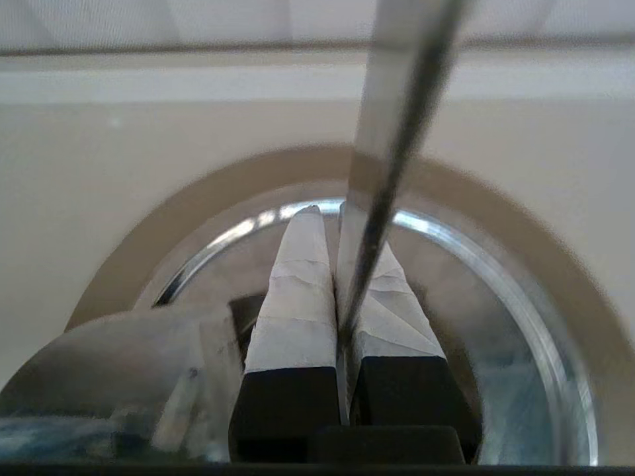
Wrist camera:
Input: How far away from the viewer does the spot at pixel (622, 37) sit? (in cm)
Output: The camera is 28.8 cm from the spot at pixel (622, 37).
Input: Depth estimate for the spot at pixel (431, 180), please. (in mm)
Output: 264 mm, roughly.
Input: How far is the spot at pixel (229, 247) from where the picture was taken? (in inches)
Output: Roughly 10.0 in.
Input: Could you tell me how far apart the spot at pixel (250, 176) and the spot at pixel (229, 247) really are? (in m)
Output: They're about 0.049 m apart.
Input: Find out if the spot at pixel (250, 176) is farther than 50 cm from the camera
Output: Nope
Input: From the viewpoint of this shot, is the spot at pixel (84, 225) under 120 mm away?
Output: Nope
